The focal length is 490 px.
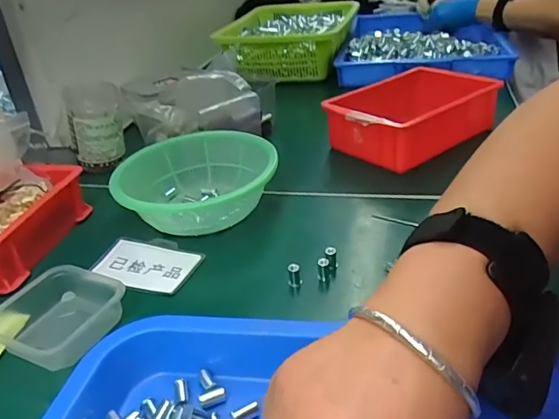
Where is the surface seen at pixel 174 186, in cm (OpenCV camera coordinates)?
(-12.0, -2.7, 56.1)

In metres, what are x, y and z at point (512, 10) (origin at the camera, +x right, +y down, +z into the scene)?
(0.424, -0.362, 0.876)

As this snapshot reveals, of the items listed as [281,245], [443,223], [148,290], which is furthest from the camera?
[281,245]

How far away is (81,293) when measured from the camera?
0.414m

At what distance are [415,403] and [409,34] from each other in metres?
0.787

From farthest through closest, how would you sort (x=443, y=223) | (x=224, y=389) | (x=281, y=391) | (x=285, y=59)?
(x=285, y=59) > (x=224, y=389) > (x=443, y=223) > (x=281, y=391)

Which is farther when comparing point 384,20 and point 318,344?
point 384,20

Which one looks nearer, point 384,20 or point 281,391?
point 281,391

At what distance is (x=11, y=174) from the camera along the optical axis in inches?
19.83

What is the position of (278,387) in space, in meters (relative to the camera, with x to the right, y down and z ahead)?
(0.000, 0.079, 0.217)

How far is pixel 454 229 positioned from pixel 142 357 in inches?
8.57

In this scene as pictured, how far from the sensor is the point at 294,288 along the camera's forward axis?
407mm

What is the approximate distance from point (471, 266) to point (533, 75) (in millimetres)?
893

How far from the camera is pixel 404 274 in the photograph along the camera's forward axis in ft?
0.748

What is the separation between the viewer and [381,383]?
194 millimetres

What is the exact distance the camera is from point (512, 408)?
233 millimetres

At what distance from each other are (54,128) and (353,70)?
481mm

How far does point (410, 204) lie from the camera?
19.26 inches

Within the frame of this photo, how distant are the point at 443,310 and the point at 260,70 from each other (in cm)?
74.7

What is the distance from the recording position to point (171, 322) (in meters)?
0.331

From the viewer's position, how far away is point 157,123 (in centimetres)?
59.7

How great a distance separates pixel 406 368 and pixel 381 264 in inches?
8.65
